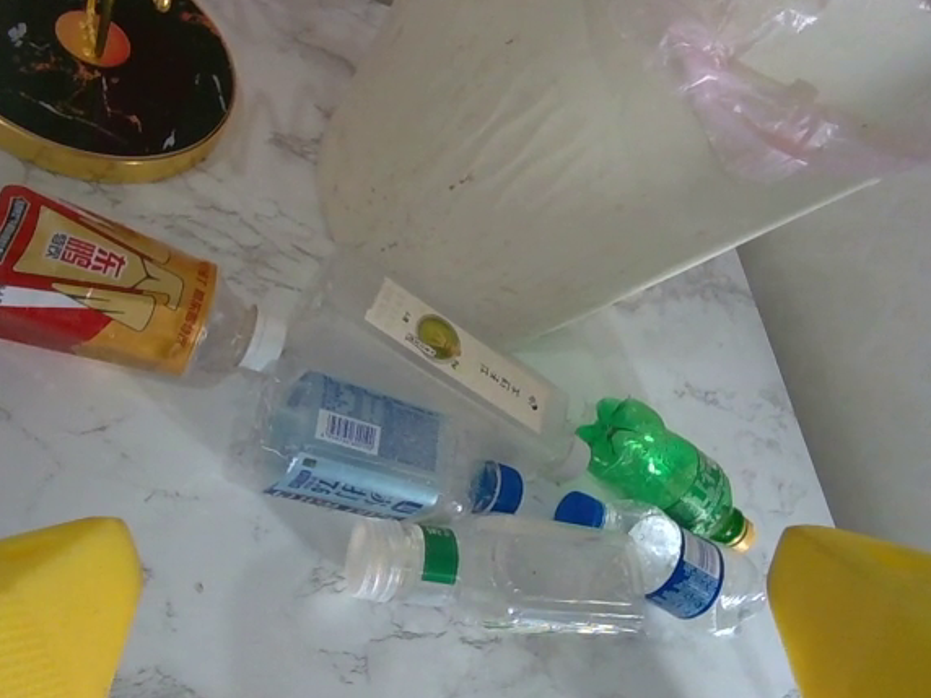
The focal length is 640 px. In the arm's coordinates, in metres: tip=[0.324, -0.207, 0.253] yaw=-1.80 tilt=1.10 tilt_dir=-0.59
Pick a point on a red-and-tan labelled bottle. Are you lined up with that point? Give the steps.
Red-and-tan labelled bottle: pixel (91, 287)
Going straight down, the gripper lands at: (134, 631)
Error right in the image: about -0.055 m
Error up in the image: about 0.125 m
Image right, in the arm's axes = (cos(yaw), sin(yaw)) = (cos(-1.80), sin(-1.80)) = (-0.227, -0.974)
Image up, in the arm's axes = (-sin(yaw), cos(yaw)) = (0.974, -0.227)
Move = error right * image right + error up * image up = -0.055 * (-0.227, -0.974) + 0.125 * (0.974, -0.227) = (0.134, 0.025) m
New position = tip + move = (0.324, -0.207) + (0.134, 0.025) = (0.458, -0.182) m
Length of the move = sqrt(0.134^2 + 0.025^2) = 0.136 m
Lined up (within 0.02 m)? 0.136 >= 0.02, so no
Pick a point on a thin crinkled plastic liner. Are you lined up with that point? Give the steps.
Thin crinkled plastic liner: pixel (775, 67)
Going straight down, the gripper lands at: (134, 631)
Error right in the image: about 0.116 m
Error up in the image: about 0.169 m
Image right, in the arm's axes = (cos(yaw), sin(yaw)) = (cos(-1.80), sin(-1.80)) = (-0.227, -0.974)
Image up, in the arm's axes = (-sin(yaw), cos(yaw)) = (0.974, -0.227)
Move = error right * image right + error up * image up = 0.116 * (-0.227, -0.974) + 0.169 * (0.974, -0.227) = (0.138, -0.151) m
New position = tip + move = (0.324, -0.207) + (0.138, -0.151) = (0.462, -0.358) m
Length of the move = sqrt(0.138^2 + (-0.151)^2) = 0.205 m
Lined up (within 0.02 m)? 0.205 >= 0.02, so no
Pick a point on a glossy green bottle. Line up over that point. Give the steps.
Glossy green bottle: pixel (664, 471)
Going straight down, the gripper lands at: (134, 631)
Error right in the image: about 0.303 m
Error up in the image: about 0.114 m
Image right, in the arm's axes = (cos(yaw), sin(yaw)) = (cos(-1.80), sin(-1.80)) = (-0.227, -0.974)
Image up, in the arm's axes = (-sin(yaw), cos(yaw)) = (0.974, -0.227)
Move = error right * image right + error up * image up = 0.303 * (-0.227, -0.974) + 0.114 * (0.974, -0.227) = (0.042, -0.321) m
New position = tip + move = (0.324, -0.207) + (0.042, -0.321) = (0.366, -0.528) m
Length of the move = sqrt(0.042^2 + (-0.321)^2) = 0.324 m
Lined up before moving (within 0.02 m)? 0.324 >= 0.02, so no
